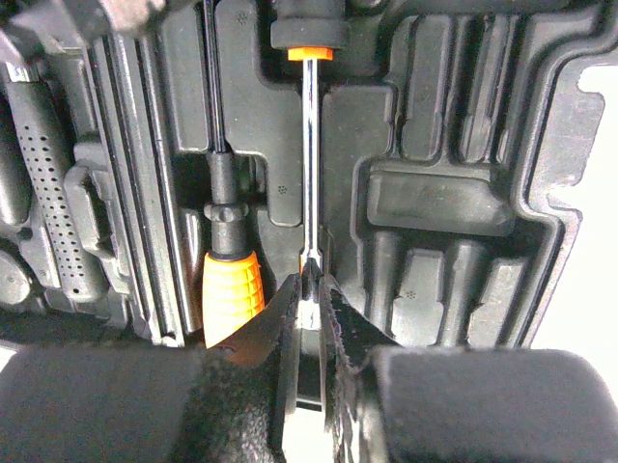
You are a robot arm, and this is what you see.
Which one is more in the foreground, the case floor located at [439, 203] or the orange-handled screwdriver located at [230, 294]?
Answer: case floor
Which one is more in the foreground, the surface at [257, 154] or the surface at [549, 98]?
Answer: surface at [549, 98]
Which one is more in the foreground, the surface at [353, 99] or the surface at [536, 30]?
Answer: surface at [536, 30]
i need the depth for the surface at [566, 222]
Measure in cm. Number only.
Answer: 10.8
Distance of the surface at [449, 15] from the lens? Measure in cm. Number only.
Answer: 10.6
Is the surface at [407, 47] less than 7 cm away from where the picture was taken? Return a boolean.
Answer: False
